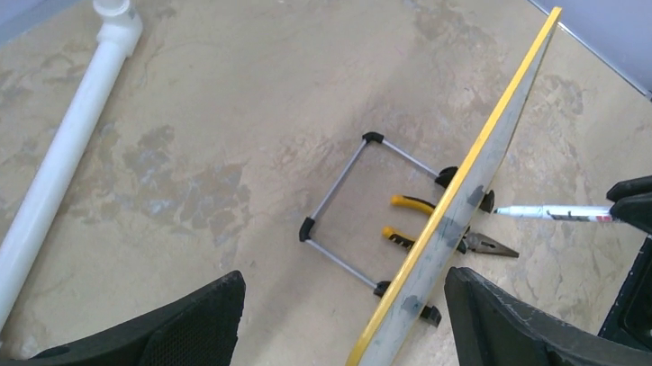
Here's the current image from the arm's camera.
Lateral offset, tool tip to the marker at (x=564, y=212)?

right: 13.4 cm

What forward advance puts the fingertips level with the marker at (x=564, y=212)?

roughly 8.6 cm

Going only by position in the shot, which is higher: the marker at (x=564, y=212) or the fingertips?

the marker at (x=564, y=212)

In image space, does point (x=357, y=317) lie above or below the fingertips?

below

